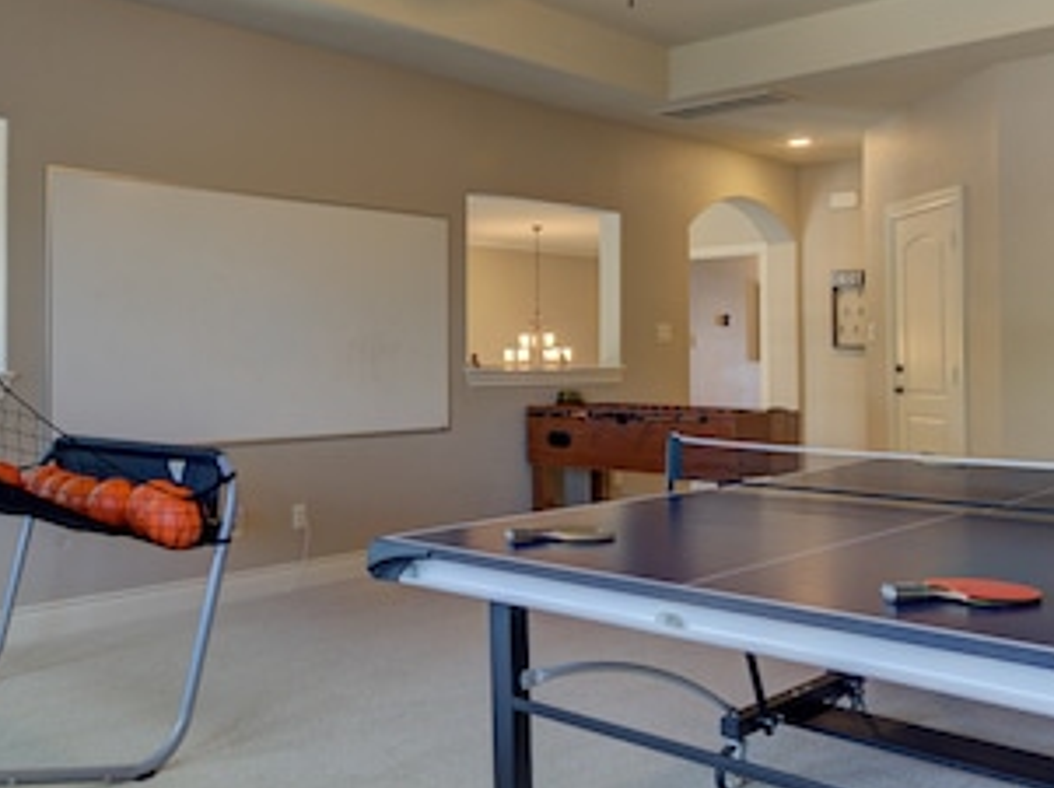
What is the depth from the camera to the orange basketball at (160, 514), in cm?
272.9
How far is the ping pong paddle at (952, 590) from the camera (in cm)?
154.6
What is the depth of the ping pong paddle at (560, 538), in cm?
213.5
